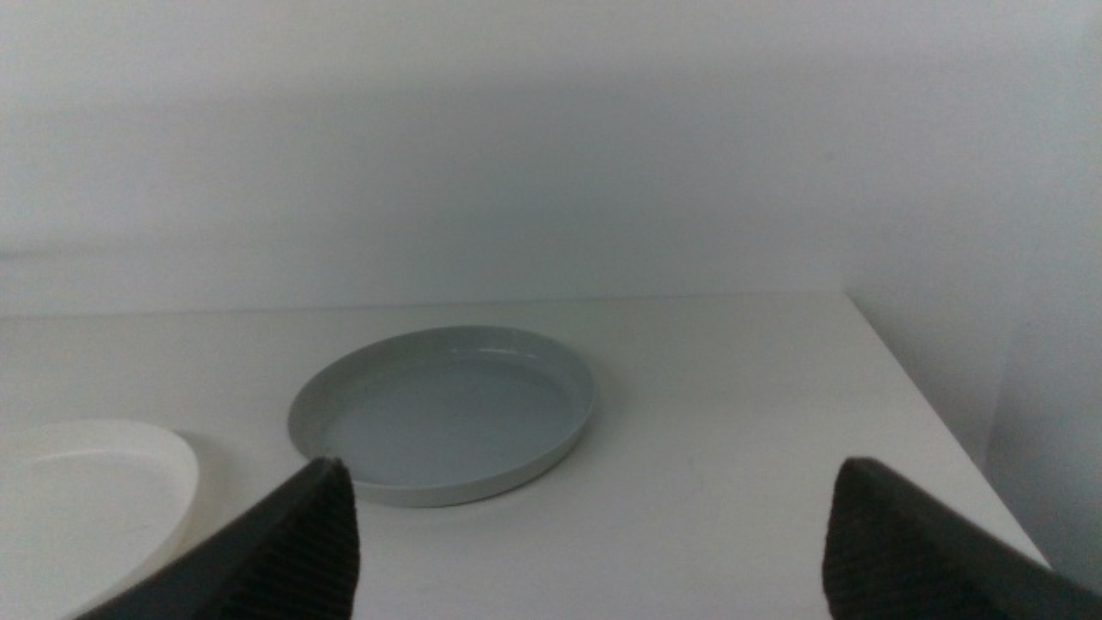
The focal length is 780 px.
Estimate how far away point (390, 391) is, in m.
0.514
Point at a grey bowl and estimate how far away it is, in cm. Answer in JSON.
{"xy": [445, 410], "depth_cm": 49.4}
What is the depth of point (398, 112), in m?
0.602
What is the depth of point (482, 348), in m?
0.561
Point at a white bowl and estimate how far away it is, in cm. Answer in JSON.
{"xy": [69, 500], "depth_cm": 42.7}
